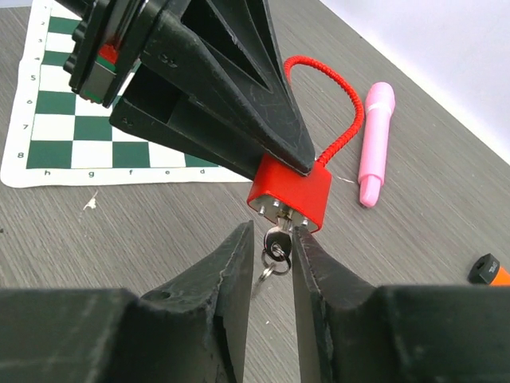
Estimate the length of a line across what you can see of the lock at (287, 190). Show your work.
True span ≈ 3.6 cm
Edge pixels: (252, 182), (327, 200)
Span in pixels = sqrt((327 - 252)^2 + (200 - 182)^2) = 77 px
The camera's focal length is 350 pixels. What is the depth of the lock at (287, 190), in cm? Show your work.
Distance from the camera = focal length * true span / span in pixels = 350 * 3.6 / 77 = 16.4 cm
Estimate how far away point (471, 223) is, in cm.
48.0
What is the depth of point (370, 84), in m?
0.61
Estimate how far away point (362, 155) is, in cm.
46.0
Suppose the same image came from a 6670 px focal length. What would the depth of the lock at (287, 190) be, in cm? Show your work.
Distance from the camera = focal length * true span / span in pixels = 6670 * 3.6 / 77 = 311.8 cm
